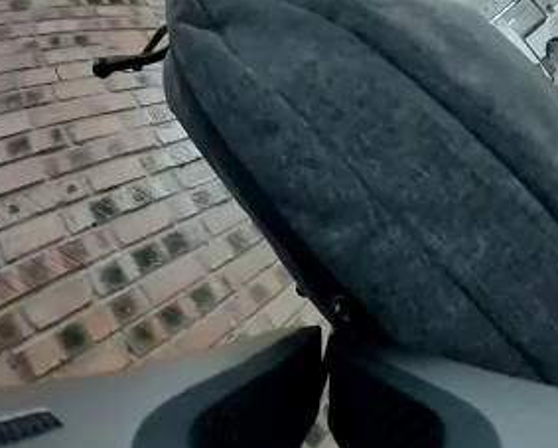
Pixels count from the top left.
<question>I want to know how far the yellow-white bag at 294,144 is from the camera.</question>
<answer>There isn't a yellow-white bag in this view.</answer>
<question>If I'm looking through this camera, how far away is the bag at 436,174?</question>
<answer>9.4 cm.</answer>
